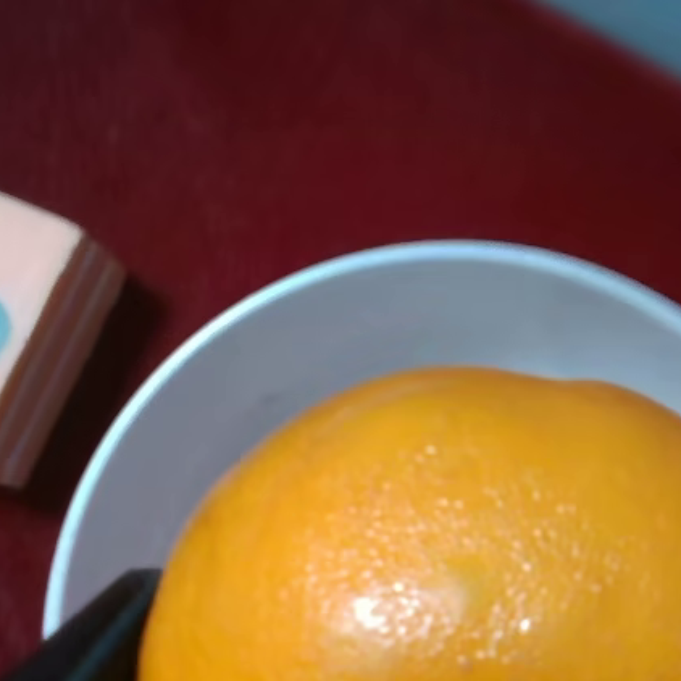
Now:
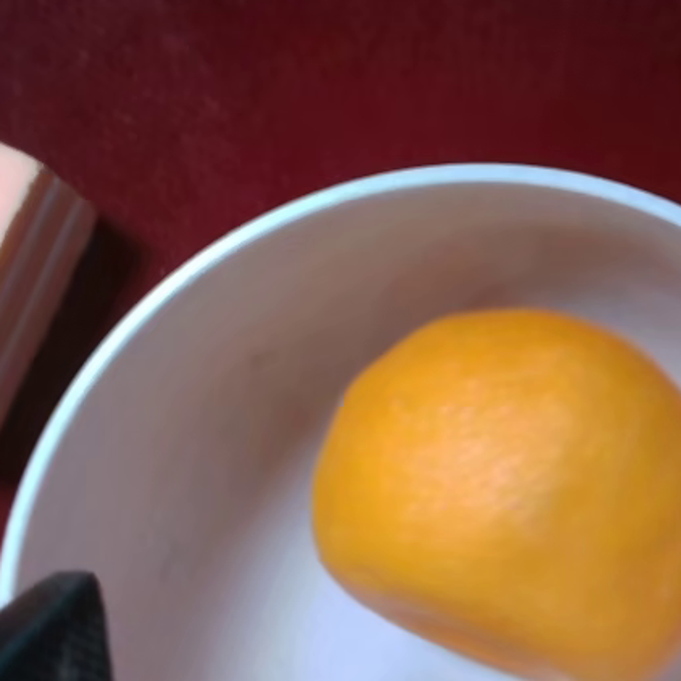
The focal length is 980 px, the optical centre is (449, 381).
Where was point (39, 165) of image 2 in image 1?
[80, 233]
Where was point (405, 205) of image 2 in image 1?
[396, 275]
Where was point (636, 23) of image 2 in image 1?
[600, 109]
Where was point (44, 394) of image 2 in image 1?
[76, 430]
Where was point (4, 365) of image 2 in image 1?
[43, 405]
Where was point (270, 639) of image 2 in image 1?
hidden
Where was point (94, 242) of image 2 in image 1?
[123, 297]
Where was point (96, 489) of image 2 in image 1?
[130, 513]
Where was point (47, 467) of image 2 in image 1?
[92, 493]
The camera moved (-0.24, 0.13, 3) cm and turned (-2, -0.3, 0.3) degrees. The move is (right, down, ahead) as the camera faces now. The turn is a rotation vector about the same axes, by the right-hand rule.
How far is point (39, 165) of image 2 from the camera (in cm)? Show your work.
Match in image 1: (80, 233)
Lens distortion: small
Corrected for the turn = (80, 233) rotated by (2, 0.3, -0.3) degrees = (83, 200)
Shift in x = 83 - 39 = 44 px
Pixels from centre = 83 - 449 = -366 px
Depth = (focal length · move right - pixels from centre · move ahead) / shift = (980 · (-0.24) - (-366) · 3) / 44 = (-235.2 - (-1098)) / 44 = 862.8 / 44 = 19.6 cm
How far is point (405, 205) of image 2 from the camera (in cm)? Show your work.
Match in image 1: (396, 275)
Lens distortion: small
Corrected for the turn = (396, 275) rotated by (2, 0.3, -0.3) degrees = (400, 241)
Shift in y = 241 - 205 = 36 px
Pixels from centre = 241 - 381 = -140 px
Depth = (focal length · move down - pixels from centre · move ahead) / shift = (980 · 0.13 - (-140) · 3) / 36 = (127.4 - (-420)) / 36 = 547.4 / 36 = 15.2 cm
